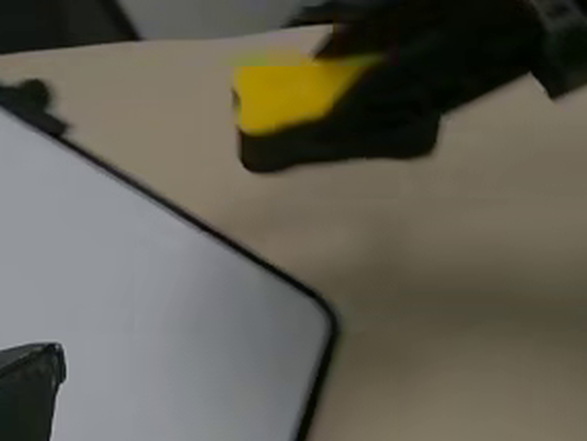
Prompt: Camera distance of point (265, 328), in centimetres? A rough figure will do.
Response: 25cm

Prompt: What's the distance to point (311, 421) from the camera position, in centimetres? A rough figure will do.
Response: 24cm

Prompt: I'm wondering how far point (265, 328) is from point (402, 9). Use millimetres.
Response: 104mm

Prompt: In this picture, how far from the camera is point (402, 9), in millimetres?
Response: 251mm

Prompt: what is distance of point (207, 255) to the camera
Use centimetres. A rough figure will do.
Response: 26cm

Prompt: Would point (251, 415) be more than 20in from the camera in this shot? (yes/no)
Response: No

